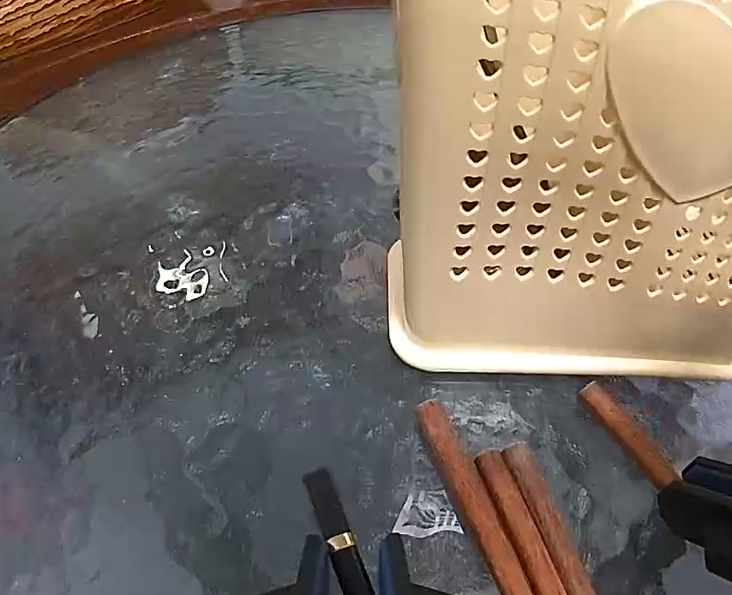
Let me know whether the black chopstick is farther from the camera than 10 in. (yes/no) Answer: No.
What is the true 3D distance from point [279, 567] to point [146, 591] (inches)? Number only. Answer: 1.5
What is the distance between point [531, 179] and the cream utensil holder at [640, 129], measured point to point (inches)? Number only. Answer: 1.1
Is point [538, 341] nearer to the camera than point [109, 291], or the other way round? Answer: point [538, 341]
